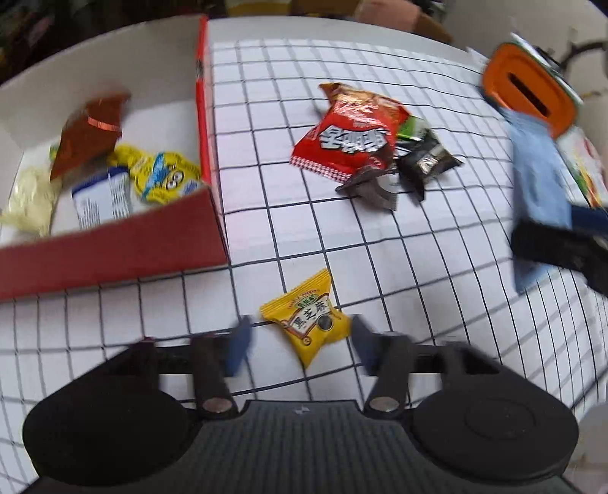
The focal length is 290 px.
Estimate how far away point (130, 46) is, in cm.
18.3
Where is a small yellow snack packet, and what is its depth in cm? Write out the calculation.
Position in the image: (307, 314)
Edges: (293, 289), (324, 342)
Size in the image = √((324 - 293)² + (342 - 289)²) = 61 px
Physical size ≈ 4.6 cm
Distance = focal length × physical size / size in the image = 290 × 4.6 / 61 = 21.9 cm
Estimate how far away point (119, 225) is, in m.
0.113
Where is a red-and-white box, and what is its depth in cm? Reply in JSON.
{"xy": [148, 59], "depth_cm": 20.4}
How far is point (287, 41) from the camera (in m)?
0.352
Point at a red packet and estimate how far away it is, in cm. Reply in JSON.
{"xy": [355, 134], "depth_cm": 24.4}
